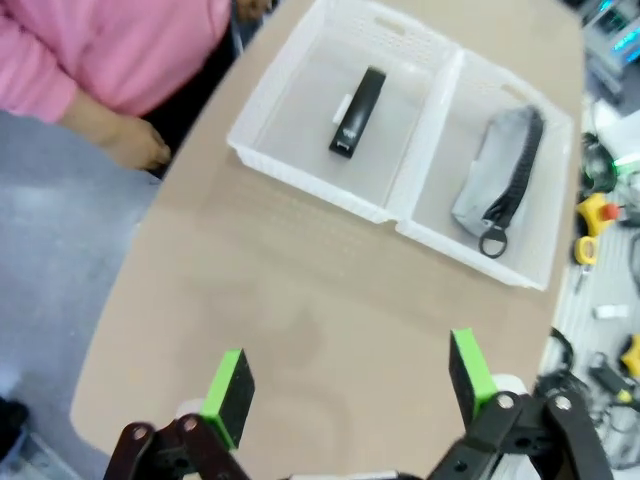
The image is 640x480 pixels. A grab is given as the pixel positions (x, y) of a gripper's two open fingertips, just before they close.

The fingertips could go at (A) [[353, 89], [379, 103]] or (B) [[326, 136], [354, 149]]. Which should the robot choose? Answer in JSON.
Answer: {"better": "A", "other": "off_balance"}

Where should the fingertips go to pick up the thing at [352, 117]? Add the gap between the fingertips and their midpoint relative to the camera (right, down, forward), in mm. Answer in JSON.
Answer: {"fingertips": [[340, 108], [374, 123]], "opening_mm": 50, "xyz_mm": [48, -172, 460]}

